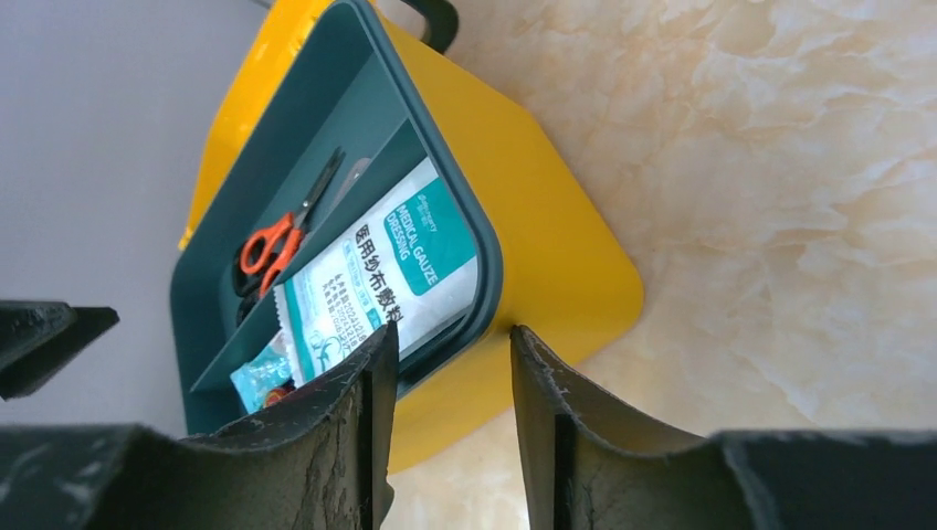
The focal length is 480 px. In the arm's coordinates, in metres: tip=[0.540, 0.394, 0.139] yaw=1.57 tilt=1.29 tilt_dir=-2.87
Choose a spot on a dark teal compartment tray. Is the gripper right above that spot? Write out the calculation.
Dark teal compartment tray: pixel (343, 105)
Where the gripper would land: (581, 357)
Offset right in the picture ≈ -0.088 m
Offset up in the picture ≈ 0.130 m
Picture right, in the arm's axes = (cos(yaw), sin(yaw)) = (cos(1.57), sin(1.57)) = (0.001, 1.000)
Picture up, in the arm's axes = (-sin(yaw), cos(yaw)) = (-1.000, 0.001)
Move = offset right × picture right + offset up × picture up = -0.088 × (0.001, 1.000) + 0.130 × (-1.000, 0.001) = (-0.130, -0.088) m
Target = tip + move = (0.540, 0.394) + (-0.130, -0.088) = (0.410, 0.306) m
Distance to move = √((-0.130)² + (-0.088)²) = 0.157 m
Lined up (within 0.02 m)? 0.157 ≥ 0.02, so no
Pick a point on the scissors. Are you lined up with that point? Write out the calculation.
Scissors: pixel (281, 231)
Where the gripper would land: (581, 357)
Offset right in the picture ≈ -0.128 m
Offset up in the picture ≈ 0.069 m
Picture right, in the arm's axes = (cos(yaw), sin(yaw)) = (cos(1.57), sin(1.57)) = (0.001, 1.000)
Picture up, in the arm's axes = (-sin(yaw), cos(yaw)) = (-1.000, 0.001)
Move = offset right × picture right + offset up × picture up = -0.128 × (0.001, 1.000) + 0.069 × (-1.000, 0.001) = (-0.069, -0.128) m
Target = tip + move = (0.540, 0.394) + (-0.069, -0.128) = (0.471, 0.266) m
Distance to move = √((-0.069)² + (-0.128)²) = 0.145 m
Lined up (within 0.02 m)? 0.145 ≥ 0.02, so no
